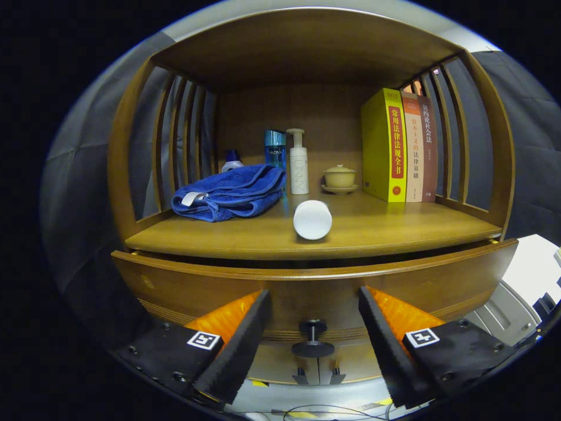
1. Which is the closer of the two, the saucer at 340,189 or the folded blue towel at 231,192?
The folded blue towel
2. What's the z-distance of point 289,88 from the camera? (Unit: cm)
Approximately 46.9 cm
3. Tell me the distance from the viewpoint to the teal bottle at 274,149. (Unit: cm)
Approximately 45.4 cm
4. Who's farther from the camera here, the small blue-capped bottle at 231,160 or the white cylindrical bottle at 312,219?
The small blue-capped bottle
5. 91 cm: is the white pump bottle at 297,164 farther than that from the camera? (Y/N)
N
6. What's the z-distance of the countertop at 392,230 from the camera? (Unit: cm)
Approximately 19.7 cm
